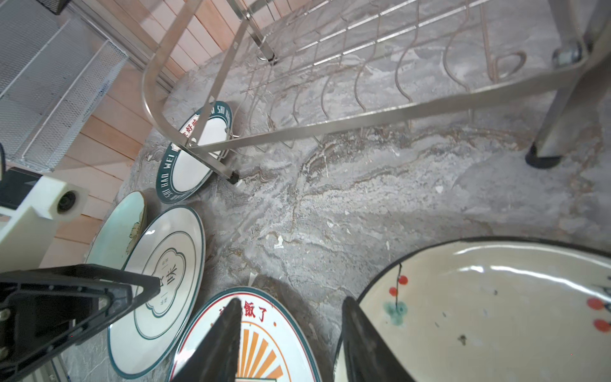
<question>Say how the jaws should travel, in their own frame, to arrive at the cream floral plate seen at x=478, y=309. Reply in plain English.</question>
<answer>Measured from the fingertips in the gripper's own frame, the cream floral plate seen at x=478, y=309 lies 11.7 cm right, 3.7 cm down and 2.8 cm forward.</answer>
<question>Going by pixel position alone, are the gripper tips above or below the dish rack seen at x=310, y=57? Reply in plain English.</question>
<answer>The gripper tips appear below the dish rack seen at x=310, y=57 in the shot.</answer>
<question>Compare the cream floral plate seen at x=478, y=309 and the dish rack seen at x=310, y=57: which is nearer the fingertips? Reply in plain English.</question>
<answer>For the cream floral plate seen at x=478, y=309 versus the dish rack seen at x=310, y=57, the item nearer the tool tip is the cream floral plate.</answer>
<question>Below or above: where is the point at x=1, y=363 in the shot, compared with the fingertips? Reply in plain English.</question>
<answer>The point at x=1, y=363 appears below the fingertips in the shot.</answer>
